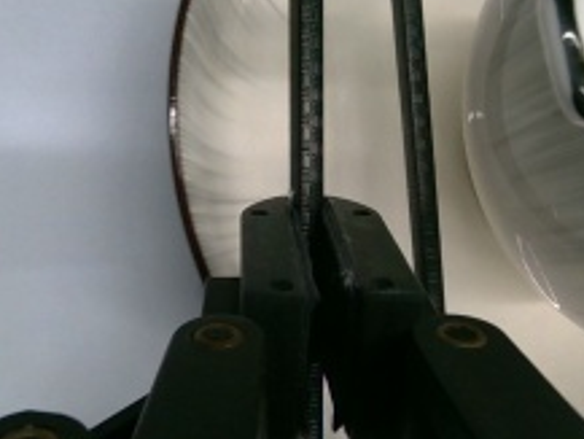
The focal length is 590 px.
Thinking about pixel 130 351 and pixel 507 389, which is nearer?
pixel 507 389

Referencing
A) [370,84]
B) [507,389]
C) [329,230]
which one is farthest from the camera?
[370,84]

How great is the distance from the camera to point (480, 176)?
12.8cm

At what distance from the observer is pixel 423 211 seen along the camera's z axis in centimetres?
10.4

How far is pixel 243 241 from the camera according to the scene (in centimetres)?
9.5

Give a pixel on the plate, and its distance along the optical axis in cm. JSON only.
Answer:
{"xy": [235, 98], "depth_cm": 13.5}

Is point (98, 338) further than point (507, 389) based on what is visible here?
Yes

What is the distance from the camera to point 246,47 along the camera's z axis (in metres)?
0.136

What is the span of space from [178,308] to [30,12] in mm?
75

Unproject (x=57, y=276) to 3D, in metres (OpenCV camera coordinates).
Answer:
(-0.051, 0.012, 0.124)

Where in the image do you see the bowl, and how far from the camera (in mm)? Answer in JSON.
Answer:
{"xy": [555, 195], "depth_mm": 104}

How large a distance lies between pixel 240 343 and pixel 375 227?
0.036m

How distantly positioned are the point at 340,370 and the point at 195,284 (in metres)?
0.059

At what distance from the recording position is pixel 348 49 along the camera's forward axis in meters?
0.152

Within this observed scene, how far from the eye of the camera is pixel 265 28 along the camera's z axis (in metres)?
0.141

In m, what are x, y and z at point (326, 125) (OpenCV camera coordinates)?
(0.009, -0.023, 0.147)

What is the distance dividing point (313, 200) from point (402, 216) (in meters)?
0.053

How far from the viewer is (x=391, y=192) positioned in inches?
5.95

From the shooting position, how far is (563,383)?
0.524ft
